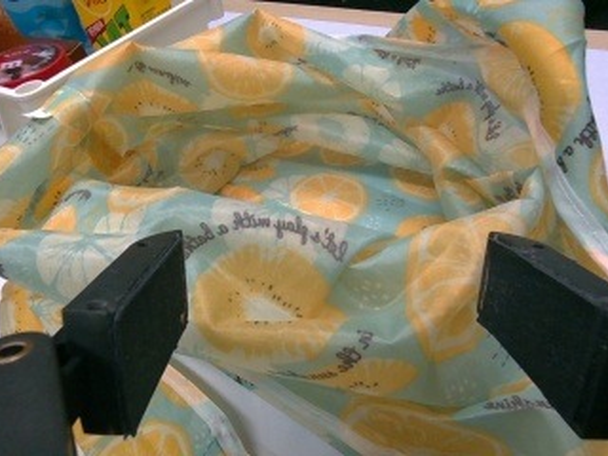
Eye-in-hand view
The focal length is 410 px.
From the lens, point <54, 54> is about 11.3 inches away.
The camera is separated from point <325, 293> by 4.7 inches.
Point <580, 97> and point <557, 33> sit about 0.9 inches from each other.
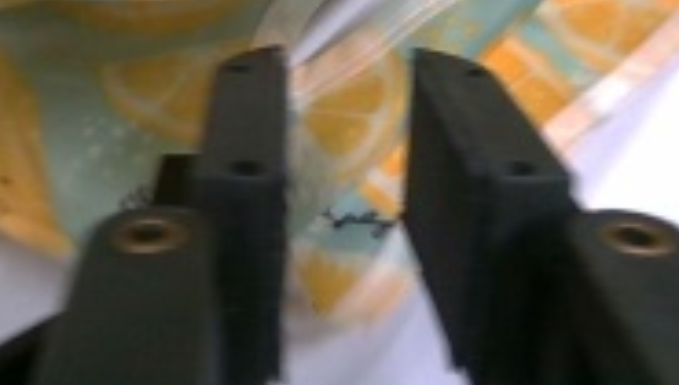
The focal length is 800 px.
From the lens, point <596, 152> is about 6.5 inches away.
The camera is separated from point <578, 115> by 6.3 inches.
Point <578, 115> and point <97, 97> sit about 3.8 inches from each other.
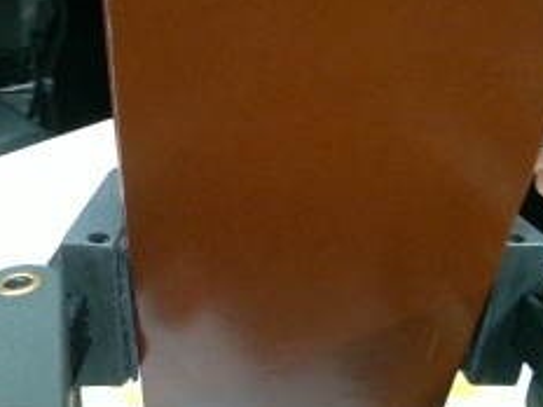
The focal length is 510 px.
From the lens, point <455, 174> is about 2.6 inches away.
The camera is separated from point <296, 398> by 3.5 inches.
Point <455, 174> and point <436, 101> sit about 0.4 inches from each other.
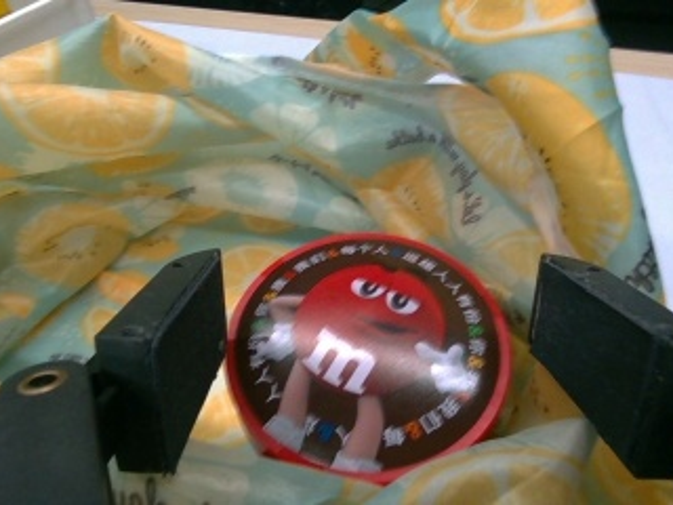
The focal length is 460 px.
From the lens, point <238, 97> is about 6.8 inches away.
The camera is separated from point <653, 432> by 2.6 inches.
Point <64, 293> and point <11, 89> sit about 3.4 inches from each other.
